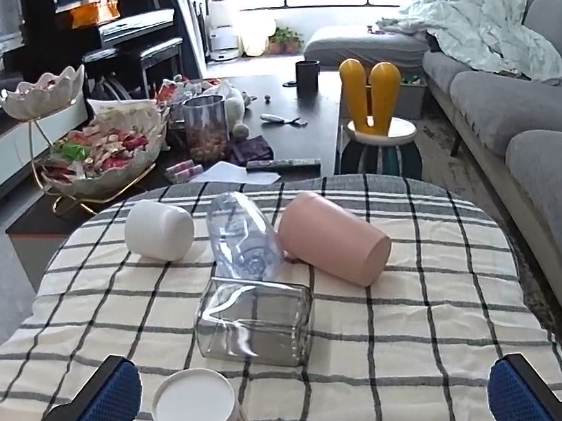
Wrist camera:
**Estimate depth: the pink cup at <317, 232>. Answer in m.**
0.439 metres

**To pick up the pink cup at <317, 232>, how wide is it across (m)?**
0.067 metres

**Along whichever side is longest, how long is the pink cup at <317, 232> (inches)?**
4.7 inches

